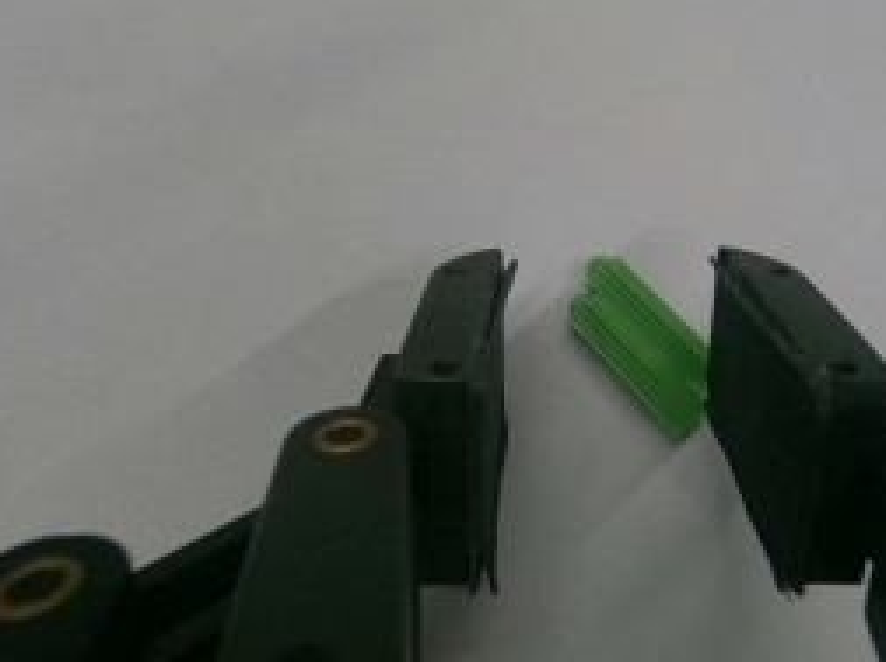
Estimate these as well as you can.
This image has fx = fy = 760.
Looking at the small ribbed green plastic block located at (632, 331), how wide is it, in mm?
Roughly 13 mm.

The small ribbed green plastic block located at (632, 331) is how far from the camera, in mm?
Roughly 117 mm.

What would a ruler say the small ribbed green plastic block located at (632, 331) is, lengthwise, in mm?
Roughly 26 mm.

